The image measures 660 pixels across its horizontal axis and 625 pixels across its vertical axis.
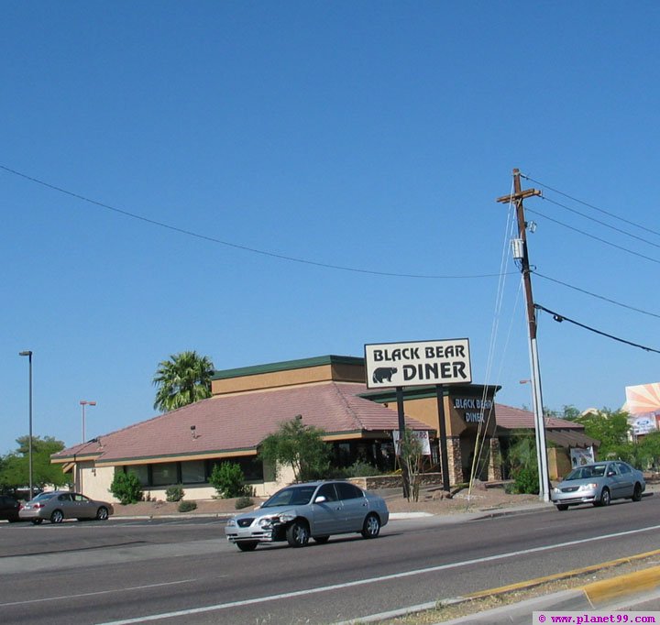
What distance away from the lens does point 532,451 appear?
1818 inches

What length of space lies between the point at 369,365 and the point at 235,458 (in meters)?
11.0

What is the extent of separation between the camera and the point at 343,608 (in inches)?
434

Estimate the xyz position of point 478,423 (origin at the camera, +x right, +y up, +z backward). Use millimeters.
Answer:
(7827, -5888, -48125)

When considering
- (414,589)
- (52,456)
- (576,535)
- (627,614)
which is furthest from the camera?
(52,456)

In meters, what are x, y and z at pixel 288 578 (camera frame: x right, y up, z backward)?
(-0.67, -4.28, -14.62)

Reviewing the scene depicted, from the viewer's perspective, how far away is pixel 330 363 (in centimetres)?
5088

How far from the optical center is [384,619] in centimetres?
964

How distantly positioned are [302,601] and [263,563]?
6.11m

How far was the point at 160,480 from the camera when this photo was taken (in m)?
49.5

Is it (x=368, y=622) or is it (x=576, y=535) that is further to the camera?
(x=576, y=535)

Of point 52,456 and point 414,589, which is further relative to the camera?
point 52,456

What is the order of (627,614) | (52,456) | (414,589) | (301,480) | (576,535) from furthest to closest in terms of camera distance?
(52,456), (301,480), (576,535), (414,589), (627,614)

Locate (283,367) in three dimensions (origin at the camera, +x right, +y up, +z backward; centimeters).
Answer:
(-269, -322, -5288)

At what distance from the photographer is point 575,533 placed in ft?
64.6

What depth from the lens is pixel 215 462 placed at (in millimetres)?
47188

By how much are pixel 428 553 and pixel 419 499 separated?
2004cm

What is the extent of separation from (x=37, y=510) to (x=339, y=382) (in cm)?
1775

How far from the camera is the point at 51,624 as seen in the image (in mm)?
11172

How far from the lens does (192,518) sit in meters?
41.0

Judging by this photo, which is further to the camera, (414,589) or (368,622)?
(414,589)

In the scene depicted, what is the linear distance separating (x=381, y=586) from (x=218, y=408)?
4082 cm

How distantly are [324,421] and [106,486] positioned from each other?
15733 mm
